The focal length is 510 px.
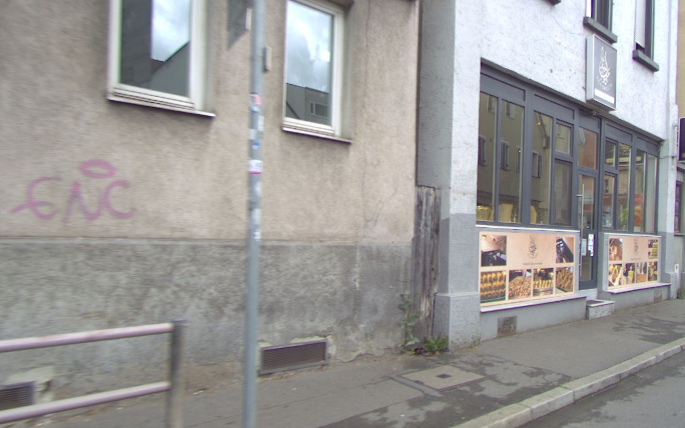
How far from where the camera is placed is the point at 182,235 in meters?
4.21

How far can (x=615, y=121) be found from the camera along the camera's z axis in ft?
32.4

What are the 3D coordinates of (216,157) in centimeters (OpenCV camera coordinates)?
(-108, -46, 440)

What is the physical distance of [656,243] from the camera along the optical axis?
11119 mm

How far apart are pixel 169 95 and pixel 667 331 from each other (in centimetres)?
768

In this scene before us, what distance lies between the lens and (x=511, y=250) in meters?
7.32

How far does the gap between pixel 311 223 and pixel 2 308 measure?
2584mm

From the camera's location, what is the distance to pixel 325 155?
510cm

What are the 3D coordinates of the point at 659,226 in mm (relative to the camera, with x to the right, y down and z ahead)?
(7399, 286, 11642)

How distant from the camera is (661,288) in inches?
428

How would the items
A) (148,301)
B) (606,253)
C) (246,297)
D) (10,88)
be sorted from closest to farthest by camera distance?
(10,88)
(148,301)
(246,297)
(606,253)

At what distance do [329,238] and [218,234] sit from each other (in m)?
1.19

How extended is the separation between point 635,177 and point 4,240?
1112cm

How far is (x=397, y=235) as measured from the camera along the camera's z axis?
5738mm

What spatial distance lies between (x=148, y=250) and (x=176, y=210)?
389 millimetres

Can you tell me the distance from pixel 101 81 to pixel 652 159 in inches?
478

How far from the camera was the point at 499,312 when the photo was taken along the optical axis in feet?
22.3

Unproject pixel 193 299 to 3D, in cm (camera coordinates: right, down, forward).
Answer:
(-123, 68, 420)

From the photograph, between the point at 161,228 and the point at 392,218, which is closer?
the point at 161,228

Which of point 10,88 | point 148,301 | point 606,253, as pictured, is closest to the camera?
point 10,88

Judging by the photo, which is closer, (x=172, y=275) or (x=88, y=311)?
(x=88, y=311)

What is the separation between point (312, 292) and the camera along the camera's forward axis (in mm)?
5009

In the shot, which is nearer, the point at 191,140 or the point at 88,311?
the point at 88,311
